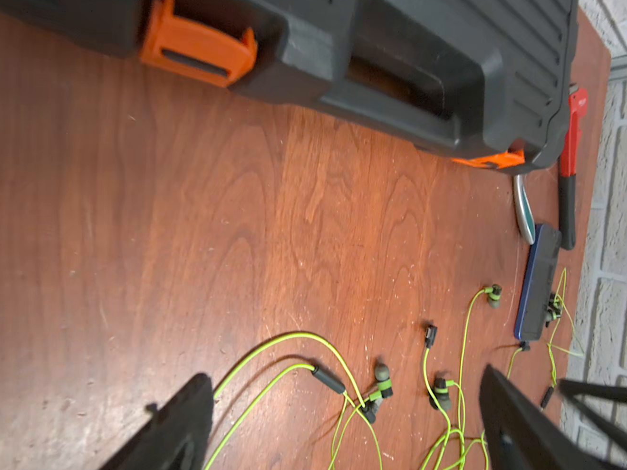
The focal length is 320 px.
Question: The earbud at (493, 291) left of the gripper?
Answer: no

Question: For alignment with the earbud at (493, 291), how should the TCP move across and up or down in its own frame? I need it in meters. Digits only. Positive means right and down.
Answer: 0.163, 0.160

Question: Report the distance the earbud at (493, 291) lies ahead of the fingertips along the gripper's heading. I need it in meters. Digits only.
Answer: 0.214

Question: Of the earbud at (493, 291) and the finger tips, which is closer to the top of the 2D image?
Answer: the earbud at (493, 291)

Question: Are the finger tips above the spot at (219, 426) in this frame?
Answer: yes

